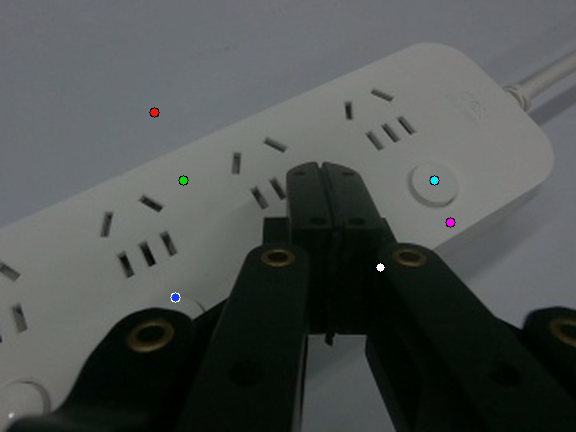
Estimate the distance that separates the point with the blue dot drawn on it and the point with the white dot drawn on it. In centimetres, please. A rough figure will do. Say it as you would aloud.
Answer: Six centimetres
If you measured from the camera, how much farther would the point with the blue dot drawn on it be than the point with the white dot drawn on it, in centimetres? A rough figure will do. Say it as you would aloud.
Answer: Three centimetres
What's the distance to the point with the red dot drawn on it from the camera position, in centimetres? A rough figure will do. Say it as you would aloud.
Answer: Seventeen centimetres
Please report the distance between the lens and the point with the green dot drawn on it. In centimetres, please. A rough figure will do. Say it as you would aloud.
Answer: Twelve centimetres
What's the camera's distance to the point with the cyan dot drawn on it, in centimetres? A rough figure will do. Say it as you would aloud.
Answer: Twelve centimetres
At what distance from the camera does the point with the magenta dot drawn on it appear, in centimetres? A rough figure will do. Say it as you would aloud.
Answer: Twelve centimetres
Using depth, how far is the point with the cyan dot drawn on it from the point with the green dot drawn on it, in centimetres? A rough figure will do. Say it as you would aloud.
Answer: Eight centimetres
